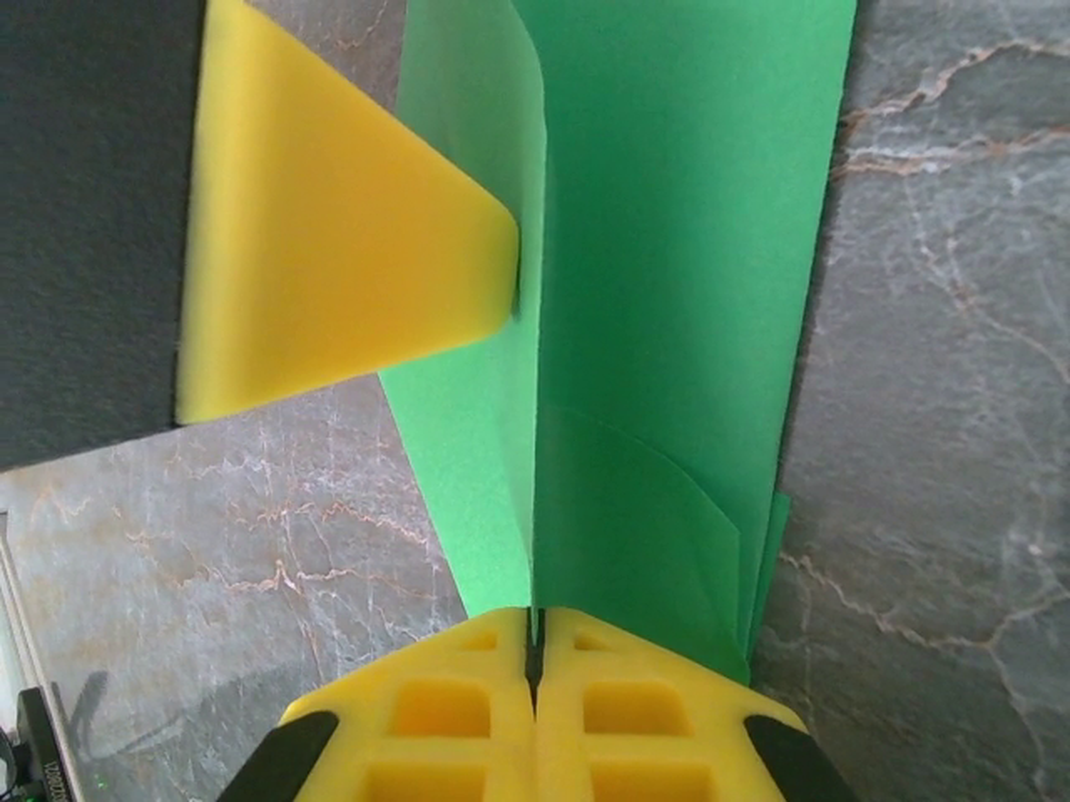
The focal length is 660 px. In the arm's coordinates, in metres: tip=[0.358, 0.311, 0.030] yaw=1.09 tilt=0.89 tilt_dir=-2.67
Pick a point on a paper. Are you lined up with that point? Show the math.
Paper: at (669, 251)
Where the gripper would land if it went straight down: (595, 623)
Offset right in the image ≈ 0.015 m
Offset up in the image ≈ 0.055 m
Image right, in the arm's axes = (cos(yaw), sin(yaw)) = (cos(1.09), sin(1.09)) = (0.462, 0.887)
Image up, in the arm's axes = (-sin(yaw), cos(yaw)) = (-0.887, 0.462)
Move = offset right · image right + offset up · image up = 0.015 · (0.462, 0.887) + 0.055 · (-0.887, 0.462) = (-0.042, 0.039) m
Goal = tip + move = (0.358, 0.311) + (-0.042, 0.039) = (0.316, 0.350) m
Length of the move = √((-0.042)² + 0.039²) = 0.057 m
Lined up (within 0.02 m)? 0.057 ≥ 0.02, so no
